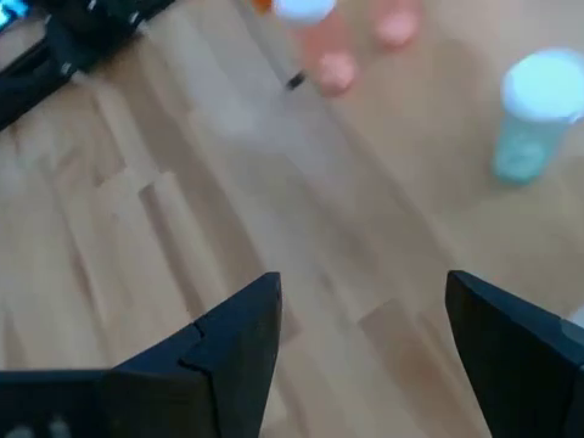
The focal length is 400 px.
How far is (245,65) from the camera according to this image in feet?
1.480

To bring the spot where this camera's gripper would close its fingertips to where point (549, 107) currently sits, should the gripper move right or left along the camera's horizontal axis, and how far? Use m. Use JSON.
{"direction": "right", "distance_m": 0.061}

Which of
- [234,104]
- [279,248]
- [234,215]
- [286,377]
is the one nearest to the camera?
[286,377]

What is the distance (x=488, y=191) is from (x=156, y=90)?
16.75 inches

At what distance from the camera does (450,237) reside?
0.176 meters

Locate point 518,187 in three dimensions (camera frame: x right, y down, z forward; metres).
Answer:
(0.104, -0.014, 0.171)

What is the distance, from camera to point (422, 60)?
0.681 feet

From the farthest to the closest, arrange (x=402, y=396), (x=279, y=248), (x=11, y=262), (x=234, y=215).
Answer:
1. (x=11, y=262)
2. (x=234, y=215)
3. (x=279, y=248)
4. (x=402, y=396)

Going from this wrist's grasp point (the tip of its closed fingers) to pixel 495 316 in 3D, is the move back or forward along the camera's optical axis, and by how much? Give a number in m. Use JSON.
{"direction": "back", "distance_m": 0.032}

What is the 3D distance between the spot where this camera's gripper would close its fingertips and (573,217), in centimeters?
11.5

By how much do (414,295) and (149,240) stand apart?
27.3 cm

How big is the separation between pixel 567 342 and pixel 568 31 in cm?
19.2

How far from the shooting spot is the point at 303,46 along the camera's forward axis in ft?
0.620

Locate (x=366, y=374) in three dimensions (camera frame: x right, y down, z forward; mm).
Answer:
(60, 123, 307)

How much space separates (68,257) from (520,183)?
1.483 feet

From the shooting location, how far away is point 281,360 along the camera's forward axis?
33.5 centimetres

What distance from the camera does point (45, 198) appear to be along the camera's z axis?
496 millimetres

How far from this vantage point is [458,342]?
94 millimetres

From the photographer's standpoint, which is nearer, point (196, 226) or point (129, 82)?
point (196, 226)

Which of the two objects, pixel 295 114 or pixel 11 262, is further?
pixel 11 262

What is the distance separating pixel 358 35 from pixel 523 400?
0.213 meters

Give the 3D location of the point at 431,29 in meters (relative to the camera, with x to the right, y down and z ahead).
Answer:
(0.077, -0.105, 0.211)

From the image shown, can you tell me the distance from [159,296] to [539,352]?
1.247 feet

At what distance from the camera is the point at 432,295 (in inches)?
12.08

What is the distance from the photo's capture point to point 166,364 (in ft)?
0.202

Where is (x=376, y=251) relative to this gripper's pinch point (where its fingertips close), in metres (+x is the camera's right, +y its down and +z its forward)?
(0.051, 0.009, 0.226)
